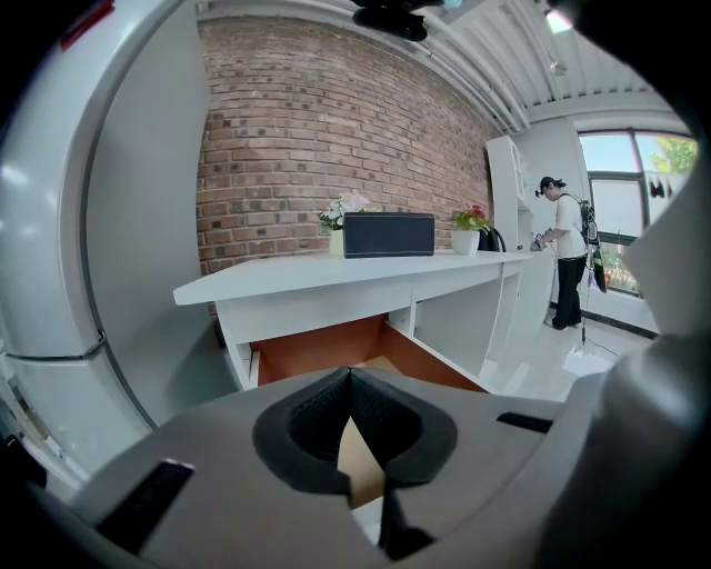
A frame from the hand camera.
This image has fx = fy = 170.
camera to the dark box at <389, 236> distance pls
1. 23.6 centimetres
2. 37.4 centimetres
2

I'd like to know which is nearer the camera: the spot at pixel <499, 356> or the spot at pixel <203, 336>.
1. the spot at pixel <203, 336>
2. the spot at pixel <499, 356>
1

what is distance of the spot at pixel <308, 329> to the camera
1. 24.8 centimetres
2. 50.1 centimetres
1

